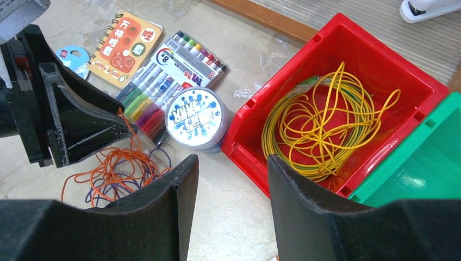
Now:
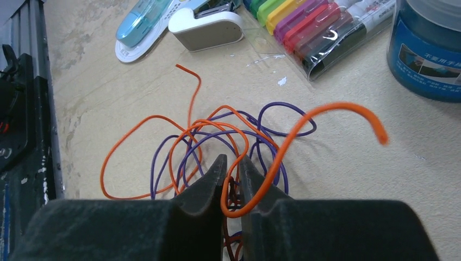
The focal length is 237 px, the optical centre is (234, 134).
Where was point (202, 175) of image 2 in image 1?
on the gripper
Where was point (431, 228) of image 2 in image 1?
on the gripper
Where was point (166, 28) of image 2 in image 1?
hidden
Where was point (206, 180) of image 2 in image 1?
on the gripper
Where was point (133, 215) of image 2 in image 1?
on the gripper
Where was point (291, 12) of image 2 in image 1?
[141, 114]
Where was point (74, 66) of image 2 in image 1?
out of view
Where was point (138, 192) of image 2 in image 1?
hidden
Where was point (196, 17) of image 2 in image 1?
hidden
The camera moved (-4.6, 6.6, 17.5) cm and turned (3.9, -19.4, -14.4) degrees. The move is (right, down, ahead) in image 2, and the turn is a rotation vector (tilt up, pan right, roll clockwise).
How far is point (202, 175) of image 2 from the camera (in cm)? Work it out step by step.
Match in image 1: it moves with the camera, so can't triangulate
Depth: about 10.4 cm
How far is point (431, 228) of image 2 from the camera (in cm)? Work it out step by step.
Match in image 1: it moves with the camera, so can't triangulate
Depth: about 3.2 cm
